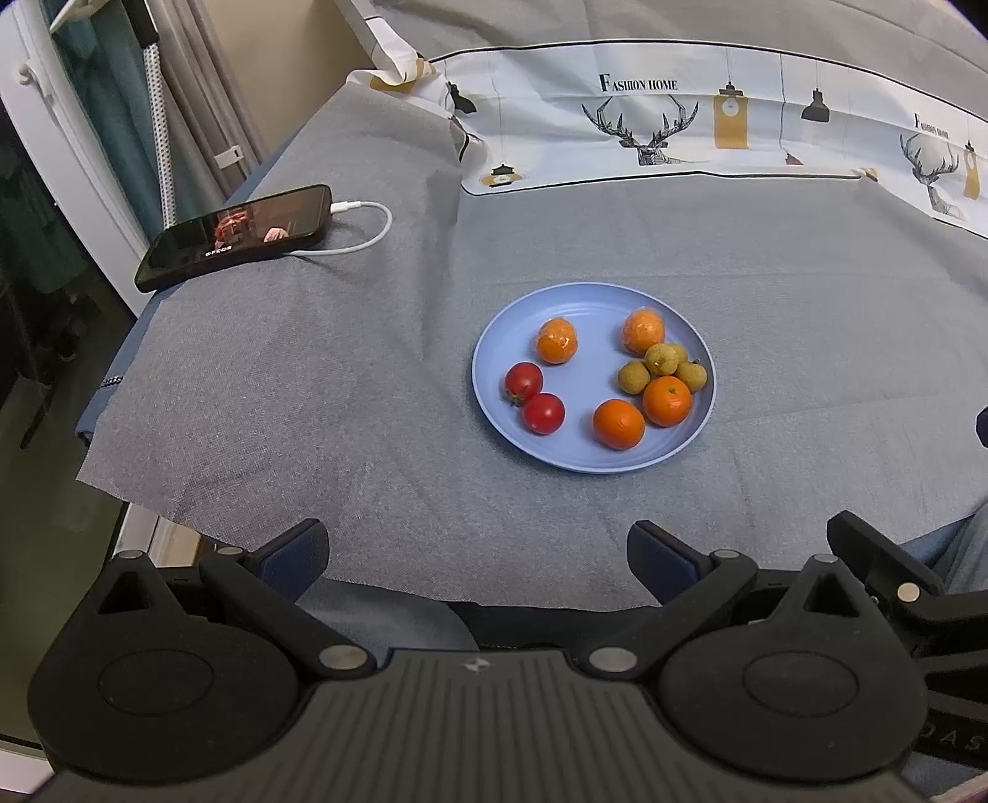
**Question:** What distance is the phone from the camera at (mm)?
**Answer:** 293

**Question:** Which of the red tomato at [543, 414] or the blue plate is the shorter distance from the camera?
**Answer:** red tomato

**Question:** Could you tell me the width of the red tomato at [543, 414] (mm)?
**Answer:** 32

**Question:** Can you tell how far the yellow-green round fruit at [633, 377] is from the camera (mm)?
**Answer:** 351

